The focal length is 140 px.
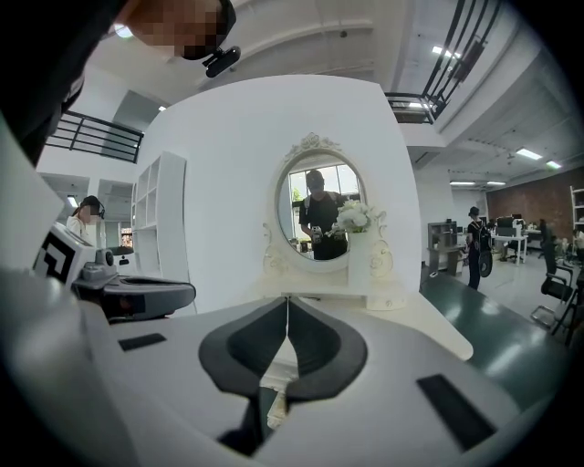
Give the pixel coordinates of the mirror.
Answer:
(319,213)

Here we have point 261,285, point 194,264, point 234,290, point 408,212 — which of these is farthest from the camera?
point 194,264

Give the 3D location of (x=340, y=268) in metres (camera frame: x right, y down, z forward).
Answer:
(0.236, 0.176, 0.599)

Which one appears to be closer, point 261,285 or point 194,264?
point 261,285

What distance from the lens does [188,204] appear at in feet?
3.186

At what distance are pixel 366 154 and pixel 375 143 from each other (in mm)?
82

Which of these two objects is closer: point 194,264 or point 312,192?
point 312,192

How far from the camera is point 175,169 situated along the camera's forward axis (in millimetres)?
916

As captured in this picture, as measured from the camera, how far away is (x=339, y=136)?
57.5cm

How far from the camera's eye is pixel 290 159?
64.9 cm

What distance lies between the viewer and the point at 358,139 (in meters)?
0.550

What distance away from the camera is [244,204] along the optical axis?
0.765 meters

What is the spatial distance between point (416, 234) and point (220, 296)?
47.79 inches

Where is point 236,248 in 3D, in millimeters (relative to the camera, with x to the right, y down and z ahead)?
(-317, 108, 791)

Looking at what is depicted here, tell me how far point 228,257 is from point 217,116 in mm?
1156

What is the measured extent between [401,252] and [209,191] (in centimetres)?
119.1

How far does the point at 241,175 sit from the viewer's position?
77.2cm

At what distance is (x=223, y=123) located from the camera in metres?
0.844
